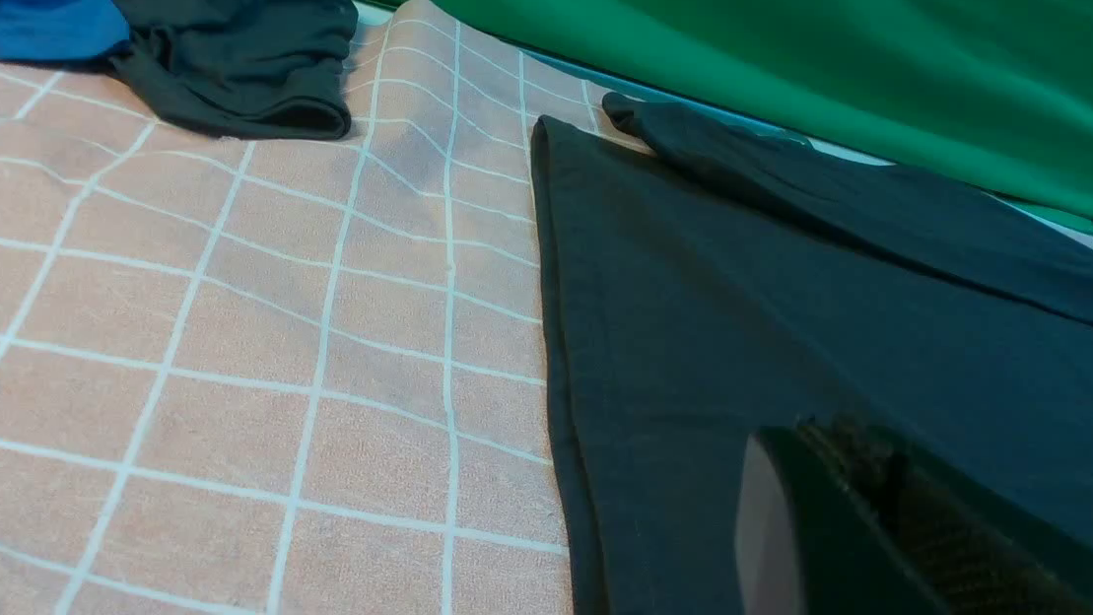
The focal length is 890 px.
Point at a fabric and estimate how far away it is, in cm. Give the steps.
Pixel: (241, 22)
Opposite edges: (129, 22), (355, 22)
Span in pixels = 355 - 129 = 226 px
True span ~ 13.0 cm
Distance = focal length * true span / span in pixels = 890 * 13.0 / 226 = 51.2 cm
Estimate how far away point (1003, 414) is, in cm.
44.0
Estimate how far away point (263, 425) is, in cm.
29.9
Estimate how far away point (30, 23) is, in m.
0.475
